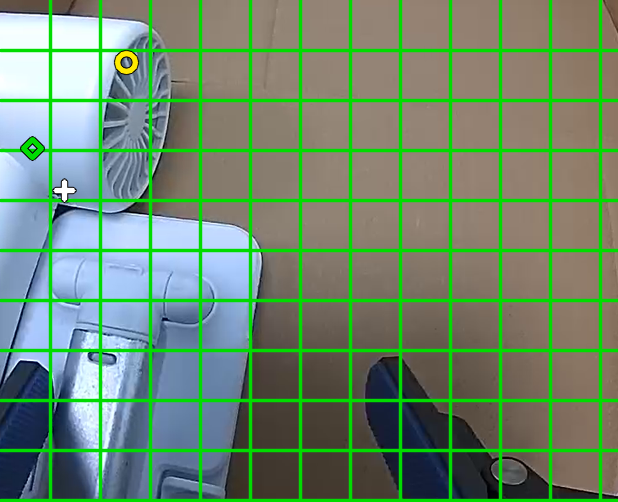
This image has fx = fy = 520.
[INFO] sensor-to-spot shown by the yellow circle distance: 13 centimeters
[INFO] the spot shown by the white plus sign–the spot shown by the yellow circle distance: 4 centimeters
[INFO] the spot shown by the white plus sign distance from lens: 13 centimeters
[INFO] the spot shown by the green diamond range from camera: 12 centimeters
